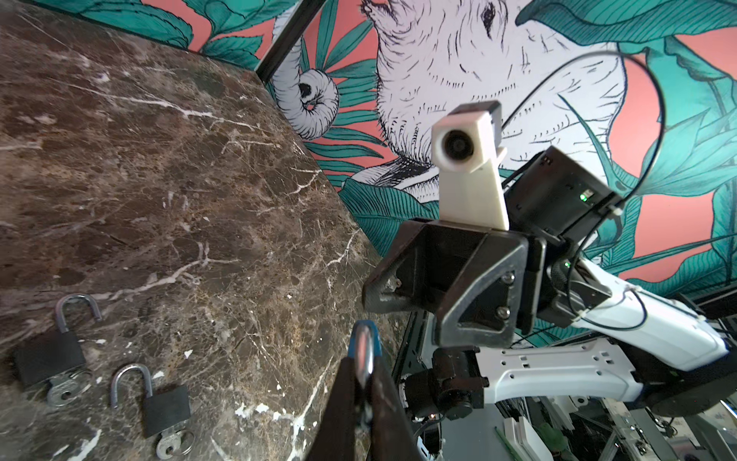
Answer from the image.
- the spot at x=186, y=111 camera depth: 17.0 in.
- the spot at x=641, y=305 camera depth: 10.3 in.
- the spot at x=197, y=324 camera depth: 11.3 in.
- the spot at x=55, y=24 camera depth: 13.2 in.
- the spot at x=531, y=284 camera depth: 6.6 in.
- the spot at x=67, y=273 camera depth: 9.1 in.
